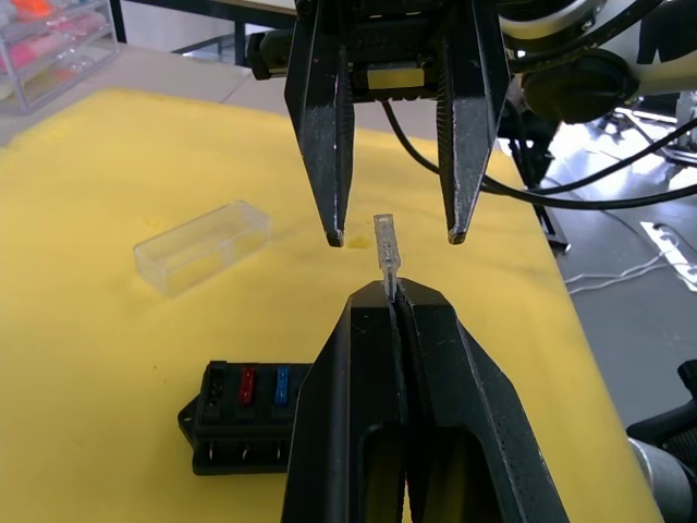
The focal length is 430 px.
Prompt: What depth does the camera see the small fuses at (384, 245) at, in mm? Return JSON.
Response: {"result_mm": 91}

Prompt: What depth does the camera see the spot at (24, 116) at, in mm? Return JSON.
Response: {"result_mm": 461}

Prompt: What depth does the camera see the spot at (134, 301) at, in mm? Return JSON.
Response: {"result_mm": 262}

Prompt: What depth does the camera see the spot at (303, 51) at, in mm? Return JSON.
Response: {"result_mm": 114}

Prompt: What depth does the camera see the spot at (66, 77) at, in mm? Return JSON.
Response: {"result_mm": 546}

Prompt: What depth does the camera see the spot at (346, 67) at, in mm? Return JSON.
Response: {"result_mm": 122}

